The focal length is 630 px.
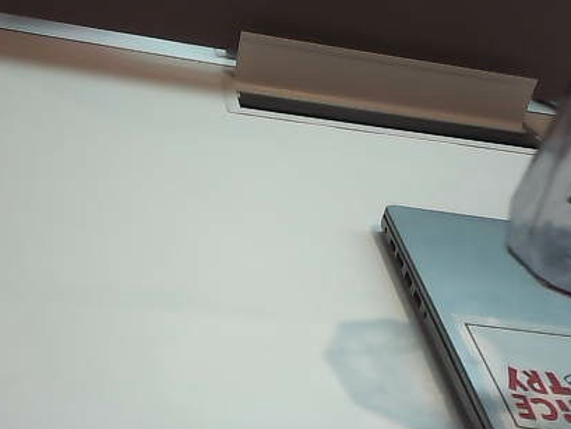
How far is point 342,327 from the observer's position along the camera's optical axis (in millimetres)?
378

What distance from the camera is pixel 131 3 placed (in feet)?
2.319

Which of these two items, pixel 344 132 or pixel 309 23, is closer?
pixel 344 132

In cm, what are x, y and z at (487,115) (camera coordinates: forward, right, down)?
(81.1, 25.0, -12.2)

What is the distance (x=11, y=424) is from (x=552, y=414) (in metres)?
0.257

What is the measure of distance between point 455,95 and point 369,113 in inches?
4.95

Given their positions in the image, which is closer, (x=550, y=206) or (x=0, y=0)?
(x=550, y=206)

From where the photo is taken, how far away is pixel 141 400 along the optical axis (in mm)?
295

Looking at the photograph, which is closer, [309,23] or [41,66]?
[41,66]

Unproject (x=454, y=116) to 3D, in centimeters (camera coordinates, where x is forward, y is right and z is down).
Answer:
(79.3, 20.4, -11.8)

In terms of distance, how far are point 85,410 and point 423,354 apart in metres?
0.194

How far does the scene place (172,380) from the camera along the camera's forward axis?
12.23 inches

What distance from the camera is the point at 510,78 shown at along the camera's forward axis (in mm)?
792

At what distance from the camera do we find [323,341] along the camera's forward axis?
363 mm

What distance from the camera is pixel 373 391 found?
33.6cm

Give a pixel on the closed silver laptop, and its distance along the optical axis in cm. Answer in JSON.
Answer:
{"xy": [441, 306], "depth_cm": 38.2}

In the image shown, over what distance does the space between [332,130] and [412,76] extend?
0.548 feet

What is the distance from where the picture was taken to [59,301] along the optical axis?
1.126 feet
